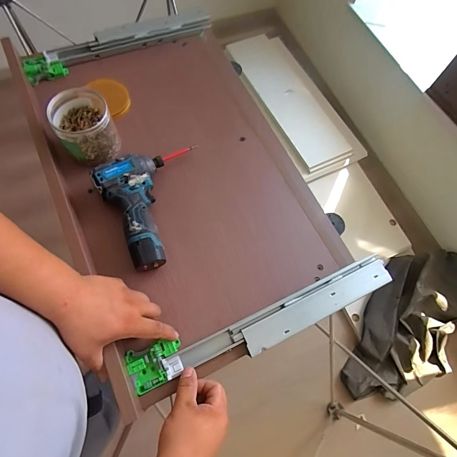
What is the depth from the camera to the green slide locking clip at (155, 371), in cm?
45.1
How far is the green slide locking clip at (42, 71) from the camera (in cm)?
67.0
